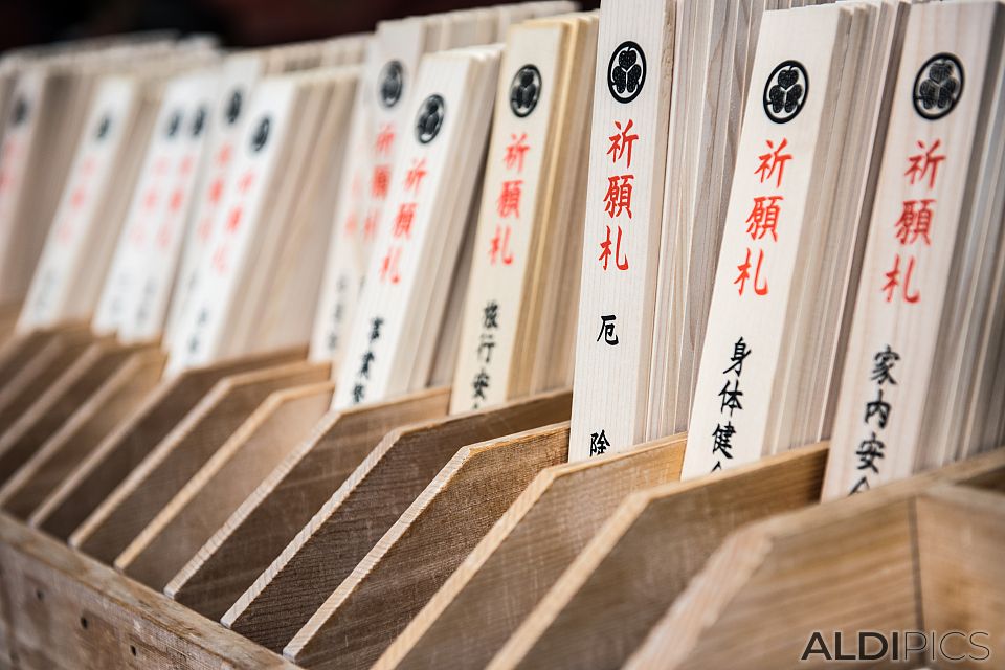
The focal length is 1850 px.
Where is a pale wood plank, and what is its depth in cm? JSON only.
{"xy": [370, 514], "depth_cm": 74.2}
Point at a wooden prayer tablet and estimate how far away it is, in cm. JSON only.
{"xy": [527, 216], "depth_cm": 77.5}
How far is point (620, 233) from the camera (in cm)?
71.2
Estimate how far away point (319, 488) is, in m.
0.785
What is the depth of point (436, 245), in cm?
80.9
